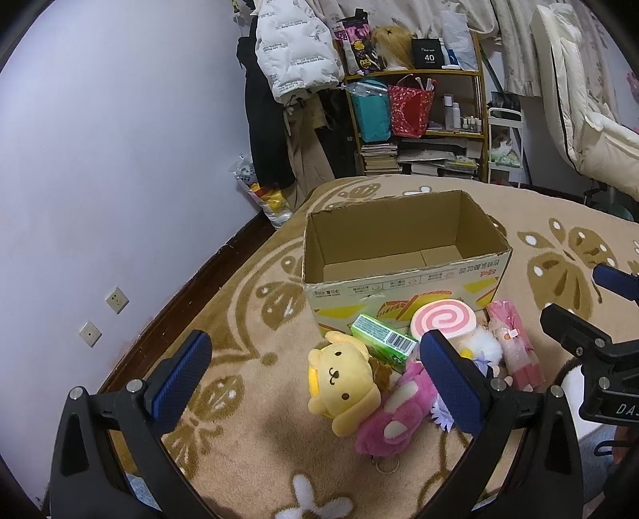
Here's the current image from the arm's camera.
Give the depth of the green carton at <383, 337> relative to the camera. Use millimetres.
about 246 mm
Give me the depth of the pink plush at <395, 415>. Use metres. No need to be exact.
about 0.18 m
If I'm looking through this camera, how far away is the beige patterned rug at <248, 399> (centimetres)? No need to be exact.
about 27 cm
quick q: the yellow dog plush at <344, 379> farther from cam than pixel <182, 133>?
no
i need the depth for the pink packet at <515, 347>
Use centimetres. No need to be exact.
about 21 cm
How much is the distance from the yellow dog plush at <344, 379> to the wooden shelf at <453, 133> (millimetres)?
about 1222 mm
